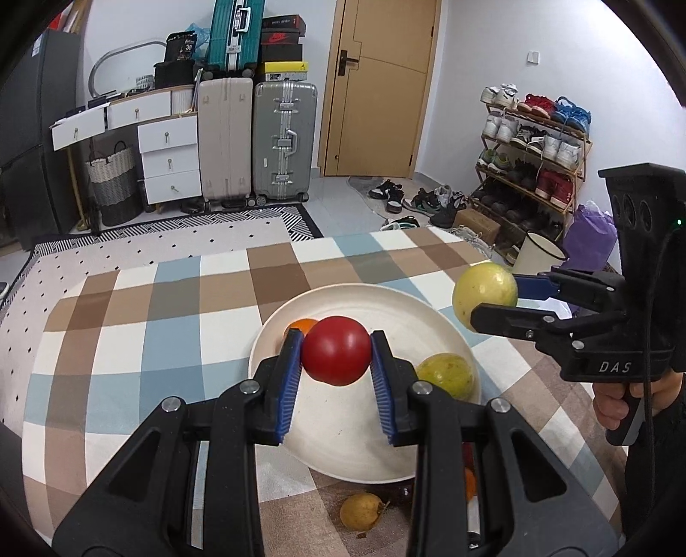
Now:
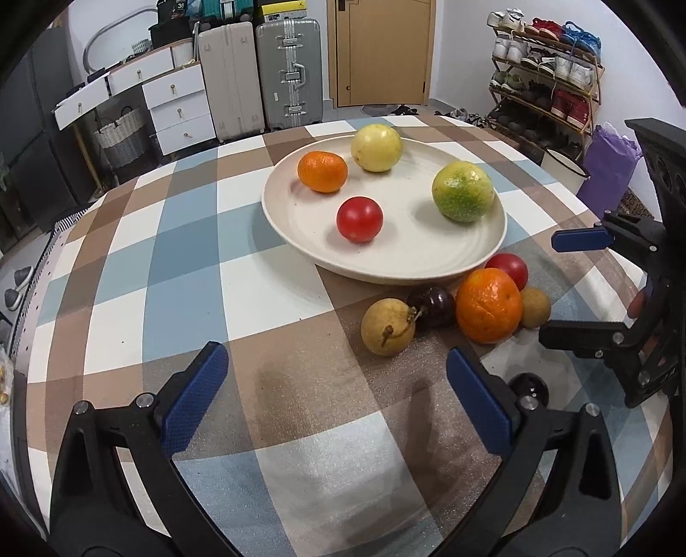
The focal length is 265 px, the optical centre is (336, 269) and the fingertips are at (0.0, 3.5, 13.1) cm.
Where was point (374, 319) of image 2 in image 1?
[350, 513]
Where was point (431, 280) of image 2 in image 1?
[400, 482]
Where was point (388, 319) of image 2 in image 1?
[362, 515]
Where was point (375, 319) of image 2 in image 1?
[352, 513]
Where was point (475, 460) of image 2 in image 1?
out of view
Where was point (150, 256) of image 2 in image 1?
[138, 401]
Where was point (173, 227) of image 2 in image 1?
[157, 368]
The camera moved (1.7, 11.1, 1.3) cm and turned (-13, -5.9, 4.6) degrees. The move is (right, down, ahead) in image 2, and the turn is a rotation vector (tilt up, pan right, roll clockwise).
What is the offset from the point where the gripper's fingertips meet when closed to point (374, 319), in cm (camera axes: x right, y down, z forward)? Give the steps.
Same point in image 1: (350, 513)
Lens distortion: too large to triangulate
Depth by eye ≈ 14.9 cm
Right of the camera = (x - centre x) * depth / focal length = (374 - 336) * 14.9 / 265 = 2.1 cm
Down from the camera = (y - centre y) * depth / focal length = (319 - 269) * 14.9 / 265 = 2.8 cm
Offset = (right, down, depth) - fingertips = (2.1, 2.8, 14.9) - (0.0, 3.5, 13.1) = (2.1, -0.7, 1.8) cm
Would closing now pinch that exact spot? no
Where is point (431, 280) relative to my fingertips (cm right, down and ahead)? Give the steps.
Same point in image 1: (400, 482)
Lens distortion: too large to triangulate
Depth by eye ≈ 16.6 cm
Right of the camera ≈ 6.3 cm
Down from the camera ≈ 0.7 cm
Offset = (right, down, depth) - fingertips = (6.3, 0.7, 16.6) - (0.0, 3.5, 13.1) = (6.3, -2.8, 3.5) cm
Would closing now pinch that exact spot? no
